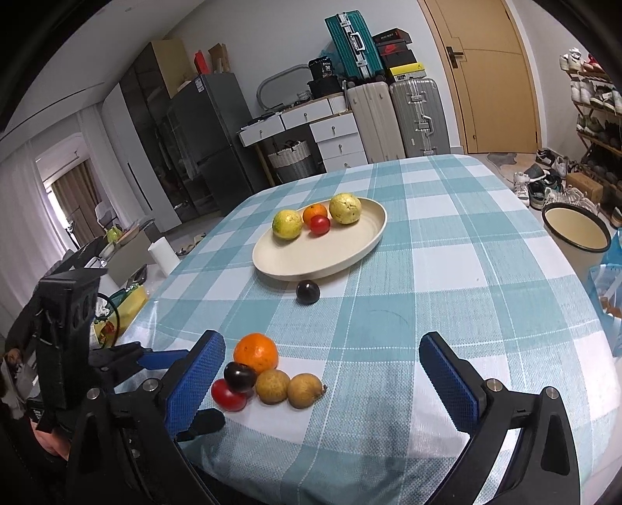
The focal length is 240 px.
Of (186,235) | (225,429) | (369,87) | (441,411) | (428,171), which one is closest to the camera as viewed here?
(441,411)

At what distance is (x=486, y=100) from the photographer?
132.9 centimetres

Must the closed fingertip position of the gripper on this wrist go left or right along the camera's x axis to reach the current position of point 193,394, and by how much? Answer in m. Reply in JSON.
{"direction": "left", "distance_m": 0.051}

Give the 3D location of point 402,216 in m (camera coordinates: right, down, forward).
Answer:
(0.118, -0.077, 0.332)

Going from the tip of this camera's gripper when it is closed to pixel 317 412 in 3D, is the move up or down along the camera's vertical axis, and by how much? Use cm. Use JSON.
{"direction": "down", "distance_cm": 7.0}

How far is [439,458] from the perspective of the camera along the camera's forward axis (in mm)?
100

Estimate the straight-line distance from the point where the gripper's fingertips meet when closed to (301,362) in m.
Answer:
0.083

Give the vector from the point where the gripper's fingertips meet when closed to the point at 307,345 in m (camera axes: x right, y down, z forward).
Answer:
(-0.014, 0.033, 0.080)

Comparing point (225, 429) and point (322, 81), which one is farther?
point (322, 81)

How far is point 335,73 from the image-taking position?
133.6 centimetres

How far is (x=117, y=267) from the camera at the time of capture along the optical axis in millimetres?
893

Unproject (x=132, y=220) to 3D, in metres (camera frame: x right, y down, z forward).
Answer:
(-2.690, -0.686, 2.541)

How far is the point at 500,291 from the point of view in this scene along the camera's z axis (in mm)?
177

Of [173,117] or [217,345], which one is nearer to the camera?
[217,345]

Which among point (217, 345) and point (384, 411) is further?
point (384, 411)

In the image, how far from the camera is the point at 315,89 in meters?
1.411

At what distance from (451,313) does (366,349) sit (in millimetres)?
81

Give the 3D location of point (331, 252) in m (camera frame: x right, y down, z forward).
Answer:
(0.011, -0.022, 0.312)

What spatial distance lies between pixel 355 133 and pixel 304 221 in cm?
149.5

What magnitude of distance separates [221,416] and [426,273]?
223mm

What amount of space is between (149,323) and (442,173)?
24.90 inches

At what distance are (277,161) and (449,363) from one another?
6.478ft

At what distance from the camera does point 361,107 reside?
137.3cm

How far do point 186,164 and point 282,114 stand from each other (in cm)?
131.3

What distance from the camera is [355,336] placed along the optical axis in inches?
7.92

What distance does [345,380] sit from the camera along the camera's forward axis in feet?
0.561

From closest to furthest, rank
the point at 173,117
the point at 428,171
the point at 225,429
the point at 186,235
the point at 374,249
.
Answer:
the point at 225,429 < the point at 374,249 < the point at 428,171 < the point at 173,117 < the point at 186,235
